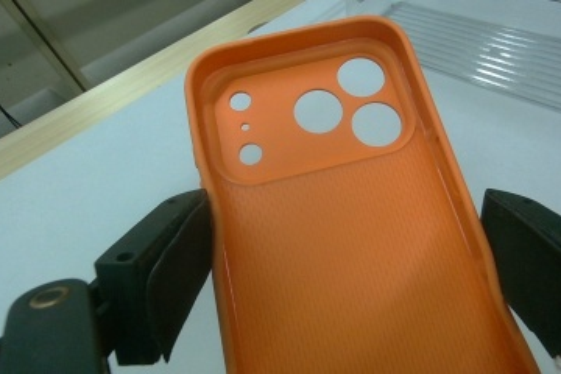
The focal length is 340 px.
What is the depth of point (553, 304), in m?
0.063
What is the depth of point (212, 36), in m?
0.402
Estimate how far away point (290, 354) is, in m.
0.083
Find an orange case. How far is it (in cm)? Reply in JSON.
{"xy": [356, 276], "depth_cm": 8.8}
